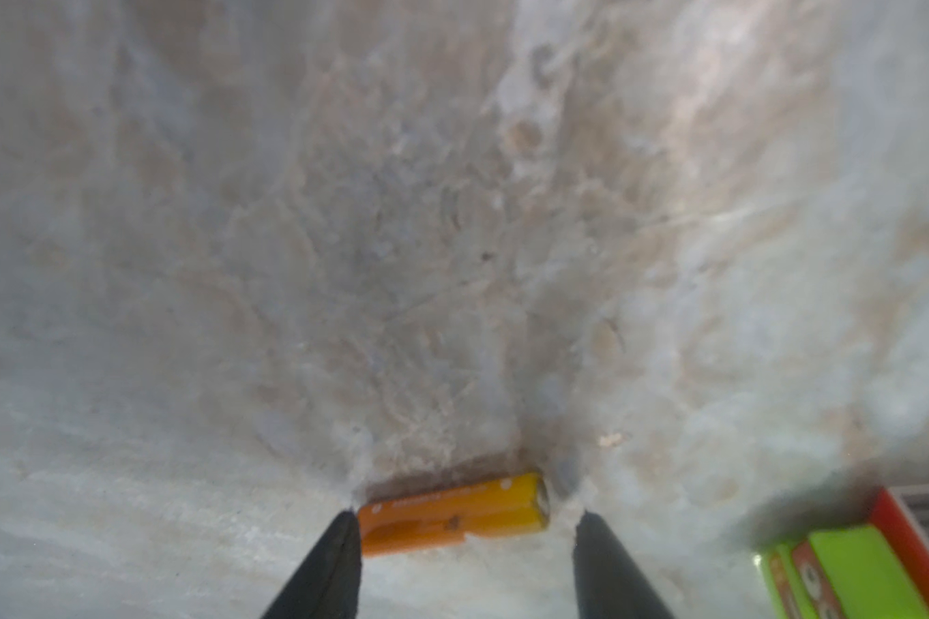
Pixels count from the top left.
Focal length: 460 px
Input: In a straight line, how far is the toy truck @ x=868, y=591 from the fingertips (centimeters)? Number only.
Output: 7.7
